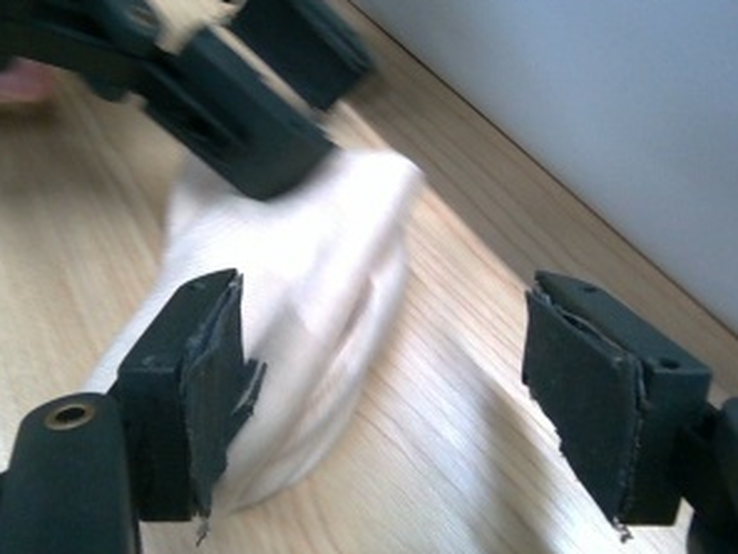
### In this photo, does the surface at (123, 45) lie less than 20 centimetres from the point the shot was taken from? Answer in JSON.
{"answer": true}

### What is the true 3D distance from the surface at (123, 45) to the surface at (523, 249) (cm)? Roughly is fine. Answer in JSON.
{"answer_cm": 11}

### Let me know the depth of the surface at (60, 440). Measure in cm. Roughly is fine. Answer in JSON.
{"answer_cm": 6}

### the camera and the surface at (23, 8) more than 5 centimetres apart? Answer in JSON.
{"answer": true}

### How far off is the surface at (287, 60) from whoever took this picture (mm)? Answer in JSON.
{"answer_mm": 157}

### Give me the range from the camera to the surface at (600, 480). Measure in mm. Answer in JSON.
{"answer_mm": 69}

